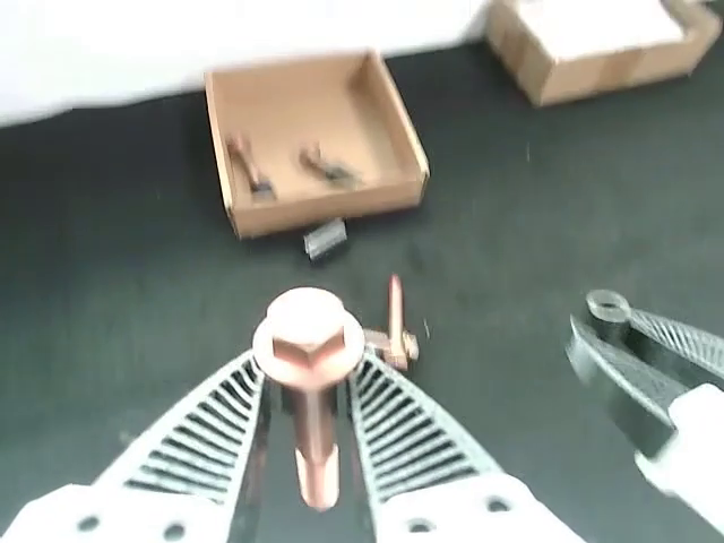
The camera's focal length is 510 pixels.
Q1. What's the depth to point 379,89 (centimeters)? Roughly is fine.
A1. ~54 cm.

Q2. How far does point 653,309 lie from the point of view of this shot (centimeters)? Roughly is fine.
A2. ~40 cm.

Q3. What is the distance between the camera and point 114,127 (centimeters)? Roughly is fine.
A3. ~57 cm.

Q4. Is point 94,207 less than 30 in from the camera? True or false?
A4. True.

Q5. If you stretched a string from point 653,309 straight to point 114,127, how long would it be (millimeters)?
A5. ~558 mm.

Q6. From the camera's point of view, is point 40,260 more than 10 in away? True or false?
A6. True.

